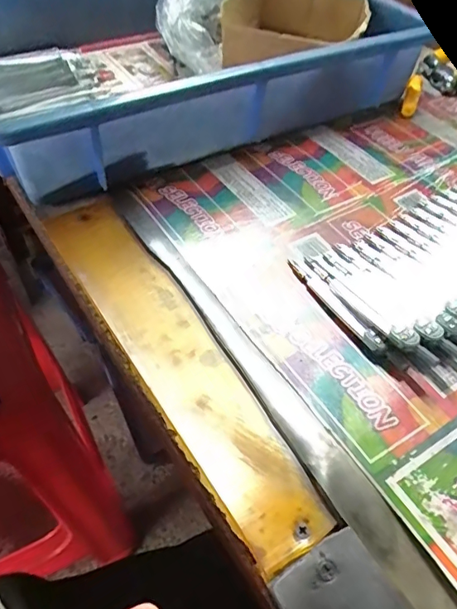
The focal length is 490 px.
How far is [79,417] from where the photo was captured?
100.3 centimetres

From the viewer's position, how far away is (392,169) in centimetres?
43.7

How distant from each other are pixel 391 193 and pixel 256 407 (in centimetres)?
24.1

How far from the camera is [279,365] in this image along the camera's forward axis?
293 mm

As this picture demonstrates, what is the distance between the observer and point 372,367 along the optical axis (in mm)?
299

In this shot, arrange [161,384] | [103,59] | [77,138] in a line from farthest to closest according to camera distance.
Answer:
[103,59] → [77,138] → [161,384]

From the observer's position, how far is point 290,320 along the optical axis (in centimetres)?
32.1

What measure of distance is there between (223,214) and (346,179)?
4.62 inches

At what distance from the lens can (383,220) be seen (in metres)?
0.39

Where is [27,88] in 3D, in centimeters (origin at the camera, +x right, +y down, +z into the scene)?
(-18.6, -20.1, 45.1)

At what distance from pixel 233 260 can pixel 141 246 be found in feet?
0.22

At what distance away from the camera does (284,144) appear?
453 millimetres

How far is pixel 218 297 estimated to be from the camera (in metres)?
0.32

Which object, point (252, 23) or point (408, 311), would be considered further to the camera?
point (252, 23)

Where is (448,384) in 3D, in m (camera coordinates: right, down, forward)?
(0.134, 0.049, 0.296)

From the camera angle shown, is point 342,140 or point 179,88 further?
point 342,140

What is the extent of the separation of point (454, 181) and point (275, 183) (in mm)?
160

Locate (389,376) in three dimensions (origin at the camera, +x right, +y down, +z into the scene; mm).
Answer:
(98, 44, 297)

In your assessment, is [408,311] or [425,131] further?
[425,131]

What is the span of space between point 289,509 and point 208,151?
303 mm

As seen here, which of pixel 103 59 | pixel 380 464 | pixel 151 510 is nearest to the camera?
pixel 380 464

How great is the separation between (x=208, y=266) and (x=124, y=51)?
0.32 m

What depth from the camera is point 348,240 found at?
1.226 feet
